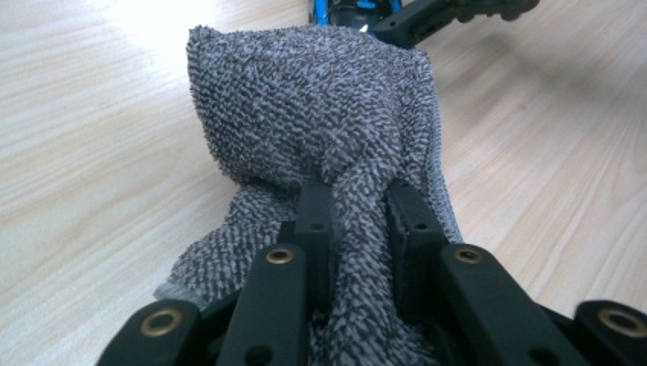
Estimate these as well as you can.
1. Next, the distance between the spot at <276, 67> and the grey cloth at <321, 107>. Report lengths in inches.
0.7
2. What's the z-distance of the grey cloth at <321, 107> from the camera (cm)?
8.3
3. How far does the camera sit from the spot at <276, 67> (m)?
0.087
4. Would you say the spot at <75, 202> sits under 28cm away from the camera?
yes
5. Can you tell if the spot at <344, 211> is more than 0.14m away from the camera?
no
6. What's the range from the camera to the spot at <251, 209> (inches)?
3.8
